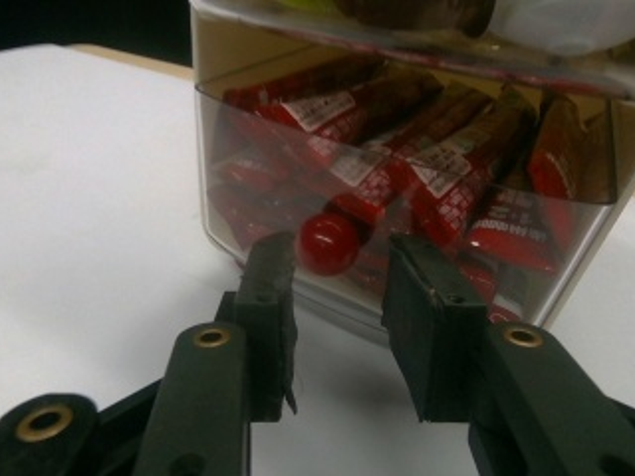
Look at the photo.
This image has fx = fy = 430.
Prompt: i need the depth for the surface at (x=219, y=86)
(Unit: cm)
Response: 14.2 centimetres

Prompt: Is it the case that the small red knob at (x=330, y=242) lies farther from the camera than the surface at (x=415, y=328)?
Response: yes

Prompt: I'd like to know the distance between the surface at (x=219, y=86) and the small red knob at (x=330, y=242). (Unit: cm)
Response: 6.9 centimetres

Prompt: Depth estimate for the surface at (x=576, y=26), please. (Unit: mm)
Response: 91 millimetres

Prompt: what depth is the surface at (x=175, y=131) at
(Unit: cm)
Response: 30.0 centimetres

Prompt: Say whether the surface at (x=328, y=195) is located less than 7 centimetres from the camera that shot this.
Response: no

